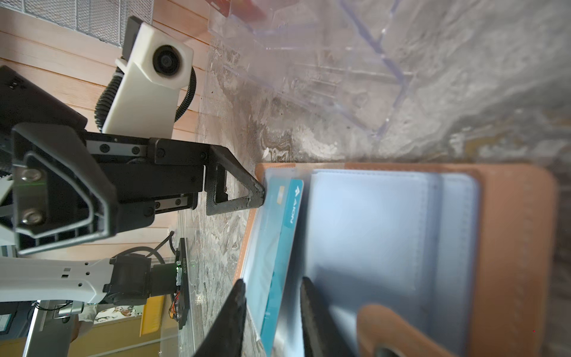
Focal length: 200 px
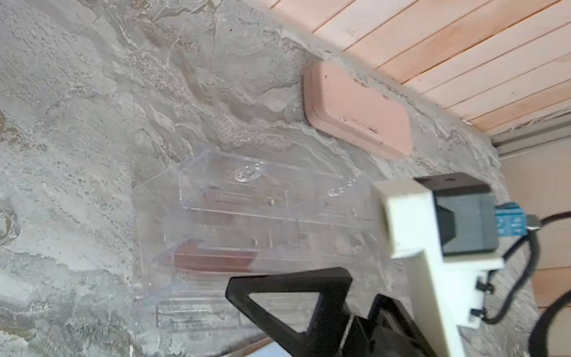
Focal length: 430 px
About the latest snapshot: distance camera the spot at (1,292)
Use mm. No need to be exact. Around 237 millimetres.
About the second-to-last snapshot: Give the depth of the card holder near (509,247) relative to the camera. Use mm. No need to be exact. Approximately 52 millimetres.
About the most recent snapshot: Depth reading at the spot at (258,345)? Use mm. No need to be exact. Roughly 377 millimetres from the viewpoint.
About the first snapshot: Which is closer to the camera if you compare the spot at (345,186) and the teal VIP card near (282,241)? the spot at (345,186)
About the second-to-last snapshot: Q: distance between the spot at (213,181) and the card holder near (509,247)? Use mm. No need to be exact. Best guess: 174 millimetres.
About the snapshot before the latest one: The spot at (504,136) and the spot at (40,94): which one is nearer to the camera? The spot at (504,136) sits closer.
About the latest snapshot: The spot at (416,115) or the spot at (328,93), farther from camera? It's the spot at (416,115).
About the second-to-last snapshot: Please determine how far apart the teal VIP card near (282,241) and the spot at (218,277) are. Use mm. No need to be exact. ~184 millimetres
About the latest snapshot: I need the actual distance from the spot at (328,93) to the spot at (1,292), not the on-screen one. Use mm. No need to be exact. roughly 366 millimetres
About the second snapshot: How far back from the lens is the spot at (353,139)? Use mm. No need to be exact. Its depth is about 540 millimetres.
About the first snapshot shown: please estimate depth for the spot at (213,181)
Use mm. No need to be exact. The camera is 181 millimetres from the spot at (213,181).
